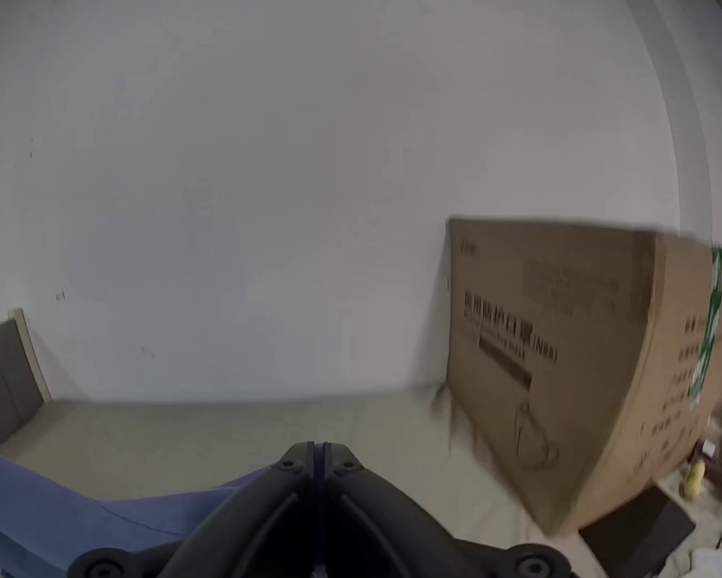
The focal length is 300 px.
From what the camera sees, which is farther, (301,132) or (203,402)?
(203,402)

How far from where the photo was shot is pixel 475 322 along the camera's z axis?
72.1 cm

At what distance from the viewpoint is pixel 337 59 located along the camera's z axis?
689 millimetres

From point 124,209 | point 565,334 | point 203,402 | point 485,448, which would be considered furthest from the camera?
point 203,402

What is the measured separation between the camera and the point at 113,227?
2.238 ft

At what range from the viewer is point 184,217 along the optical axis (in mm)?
716

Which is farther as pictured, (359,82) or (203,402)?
(203,402)

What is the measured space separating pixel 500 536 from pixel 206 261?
2.959ft

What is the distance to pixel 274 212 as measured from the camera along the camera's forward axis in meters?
0.752

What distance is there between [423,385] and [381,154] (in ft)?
2.199

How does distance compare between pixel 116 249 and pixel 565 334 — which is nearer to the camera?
pixel 565 334

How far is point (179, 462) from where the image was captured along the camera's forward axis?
20.71 inches

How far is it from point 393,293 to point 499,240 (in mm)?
339

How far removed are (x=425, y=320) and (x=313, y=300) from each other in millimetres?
325

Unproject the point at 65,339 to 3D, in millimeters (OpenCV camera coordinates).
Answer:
(-1021, 150, 706)

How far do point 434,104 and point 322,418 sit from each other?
901mm

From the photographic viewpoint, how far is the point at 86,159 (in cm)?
62.2

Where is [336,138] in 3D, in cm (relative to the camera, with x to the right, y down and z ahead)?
(-5.3, -39.2, 73.5)

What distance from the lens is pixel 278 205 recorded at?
0.751 metres

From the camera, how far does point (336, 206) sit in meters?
0.771

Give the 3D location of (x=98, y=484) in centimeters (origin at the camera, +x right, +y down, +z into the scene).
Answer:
(-56.6, 42.5, 39.8)

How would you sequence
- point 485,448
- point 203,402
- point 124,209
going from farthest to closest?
point 203,402 > point 124,209 > point 485,448

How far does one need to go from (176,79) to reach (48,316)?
913mm
